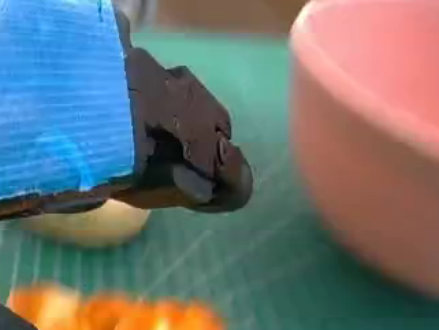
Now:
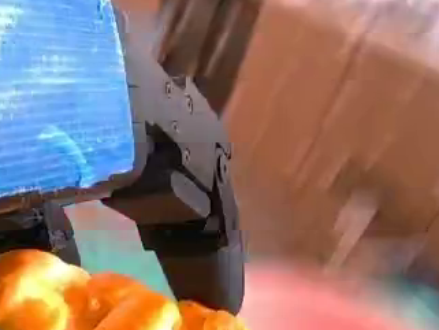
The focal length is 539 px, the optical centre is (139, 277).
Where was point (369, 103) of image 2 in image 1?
out of view
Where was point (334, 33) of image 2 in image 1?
out of view
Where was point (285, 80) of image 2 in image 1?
out of view
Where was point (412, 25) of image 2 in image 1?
out of view
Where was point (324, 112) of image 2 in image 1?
out of view
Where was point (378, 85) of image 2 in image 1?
out of view
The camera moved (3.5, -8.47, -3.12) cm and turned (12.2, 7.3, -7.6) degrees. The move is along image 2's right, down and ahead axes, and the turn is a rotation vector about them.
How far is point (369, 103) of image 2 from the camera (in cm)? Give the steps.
Match in image 1: out of view, so can't triangulate
Depth: about 189.2 cm
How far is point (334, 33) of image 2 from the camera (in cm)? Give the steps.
Match in image 1: out of view, so can't triangulate
Depth: about 202.7 cm
